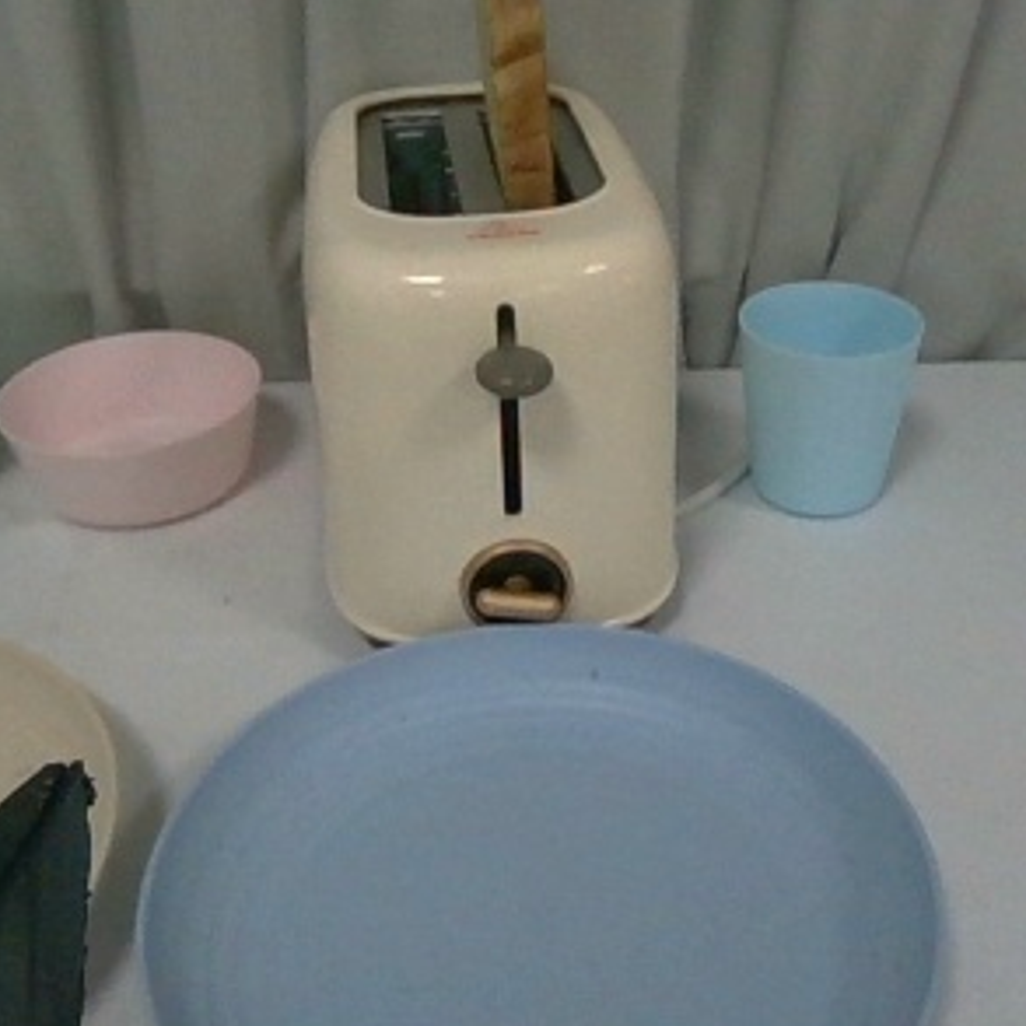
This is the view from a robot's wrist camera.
Width-wise, the toaster comes in at 12 cm.
